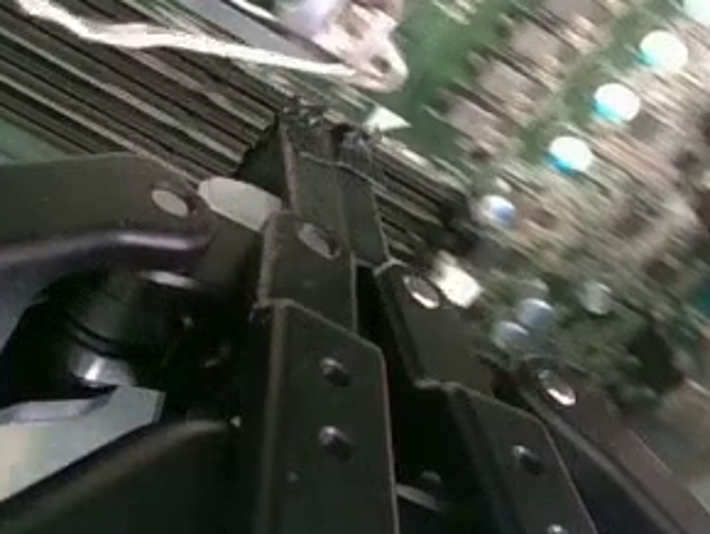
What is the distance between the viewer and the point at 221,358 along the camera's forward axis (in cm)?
10.4

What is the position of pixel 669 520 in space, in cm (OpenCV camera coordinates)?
(3.3, 2.6, 10.7)

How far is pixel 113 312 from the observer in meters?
0.105

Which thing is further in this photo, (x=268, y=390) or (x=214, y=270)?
(x=214, y=270)

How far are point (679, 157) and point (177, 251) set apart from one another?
0.158m

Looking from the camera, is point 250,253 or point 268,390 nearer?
point 268,390

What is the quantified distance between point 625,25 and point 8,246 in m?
0.159

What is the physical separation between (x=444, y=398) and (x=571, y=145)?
0.128 meters

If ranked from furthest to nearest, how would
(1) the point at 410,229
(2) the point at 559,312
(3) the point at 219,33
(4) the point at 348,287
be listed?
(2) the point at 559,312
(1) the point at 410,229
(3) the point at 219,33
(4) the point at 348,287

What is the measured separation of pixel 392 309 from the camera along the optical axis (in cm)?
12.0

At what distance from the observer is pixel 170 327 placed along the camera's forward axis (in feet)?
0.359

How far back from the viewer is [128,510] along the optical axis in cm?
7.3

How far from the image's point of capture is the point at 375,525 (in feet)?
0.250

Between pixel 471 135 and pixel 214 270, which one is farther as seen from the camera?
pixel 471 135

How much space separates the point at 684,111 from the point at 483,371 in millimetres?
130

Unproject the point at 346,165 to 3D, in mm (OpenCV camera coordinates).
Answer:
(-2, -16, 150)

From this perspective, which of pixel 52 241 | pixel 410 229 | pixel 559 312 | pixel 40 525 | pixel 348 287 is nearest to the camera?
pixel 40 525

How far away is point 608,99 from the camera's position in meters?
0.213

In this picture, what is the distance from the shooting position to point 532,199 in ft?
0.760

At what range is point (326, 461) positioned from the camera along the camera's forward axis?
80mm

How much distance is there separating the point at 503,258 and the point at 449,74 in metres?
0.052

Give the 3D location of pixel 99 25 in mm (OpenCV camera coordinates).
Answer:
(-54, -51, 198)
